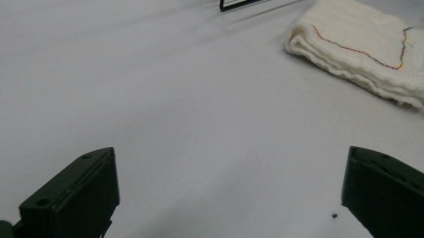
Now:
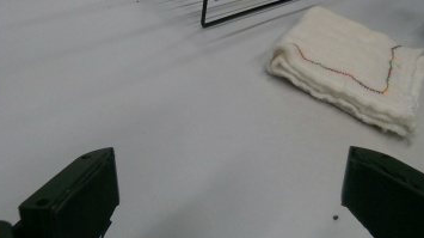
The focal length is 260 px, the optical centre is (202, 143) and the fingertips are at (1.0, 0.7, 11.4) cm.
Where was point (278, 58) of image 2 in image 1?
[297, 37]
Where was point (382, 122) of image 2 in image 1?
[398, 95]
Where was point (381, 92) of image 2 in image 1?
[396, 68]
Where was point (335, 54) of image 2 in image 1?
[350, 34]
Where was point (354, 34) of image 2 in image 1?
[366, 16]
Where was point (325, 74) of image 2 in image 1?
[342, 52]
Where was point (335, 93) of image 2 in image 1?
[352, 70]
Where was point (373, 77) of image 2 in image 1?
[387, 55]
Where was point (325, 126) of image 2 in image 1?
[343, 99]
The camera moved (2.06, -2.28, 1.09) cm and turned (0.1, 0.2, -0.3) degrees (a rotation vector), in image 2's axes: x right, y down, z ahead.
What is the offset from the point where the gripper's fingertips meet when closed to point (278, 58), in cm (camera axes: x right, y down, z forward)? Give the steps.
Same point in image 1: (297, 37)
Lens distortion: small
Without the rotation = (297, 37) rotated by (-0.1, -0.2, 0.3) degrees = (296, 38)
Parallax in y = 38 - 58 = -20 px
Pixels from centre = 38 - 143 = -105 px
Depth = (focal length * move down - pixels from centre * move ahead) / parallax = (260 * (-2.28) - (-105) * 1.09) / (-20) = (-592.8 - (-114.45)) / (-20) = -478.35 / (-20) = 23.9 cm
Right of the camera = (x - centre x) * depth / focal length = (278 - 202) * 23.9 / 260 = 7.0 cm
Down from the camera = (y - centre y) * depth / focal length = (58 - 143) * 23.9 / 260 = -7.8 cm
Offset = (right, down, depth) - fingertips = (7.0, -7.8, 23.9) - (1.0, 0.7, 11.4) = (6.0, -8.5, 12.5) cm
Between the fingers? no
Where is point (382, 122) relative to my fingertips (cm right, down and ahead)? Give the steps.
Same point in image 1: (398, 95)
Lens distortion: small
Without the rotation = (398, 95) rotated by (-0.1, -0.2, 0.3) degrees = (397, 97)
Parallax in y = 97 - 122 = -25 px
Pixels from centre = 97 - 143 = -46 px
Depth = (focal length * move down - pixels from centre * move ahead) / parallax = (260 * (-2.28) - (-46) * 1.09) / (-25) = (-592.8 - (-50.14)) / (-25) = -542.66 / (-25) = 21.7 cm
Right of the camera: about 15.2 cm
Down from the camera: about -1.8 cm
Offset = (right, down, depth) - fingertips = (15.2, -1.8, 21.7) - (1.0, 0.7, 11.4) = (14.2, -2.5, 10.3) cm
Between the fingers? no
